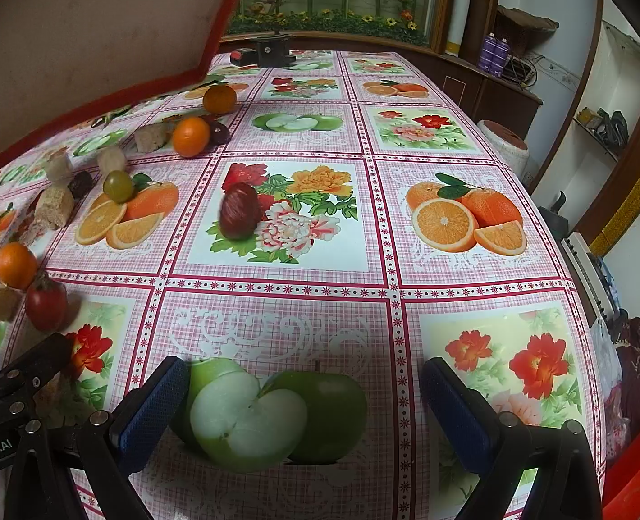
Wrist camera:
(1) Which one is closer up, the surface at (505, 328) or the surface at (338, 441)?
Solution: surface at (338, 441)
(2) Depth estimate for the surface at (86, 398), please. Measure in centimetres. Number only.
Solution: 8.6
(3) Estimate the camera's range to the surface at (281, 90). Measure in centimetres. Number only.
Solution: 30.1
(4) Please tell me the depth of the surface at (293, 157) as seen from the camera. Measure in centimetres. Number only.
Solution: 20.1
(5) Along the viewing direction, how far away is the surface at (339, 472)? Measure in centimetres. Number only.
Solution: 8.2
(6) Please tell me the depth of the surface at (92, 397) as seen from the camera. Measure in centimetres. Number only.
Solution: 8.7
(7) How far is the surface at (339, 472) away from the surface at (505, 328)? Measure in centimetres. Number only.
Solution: 10.6
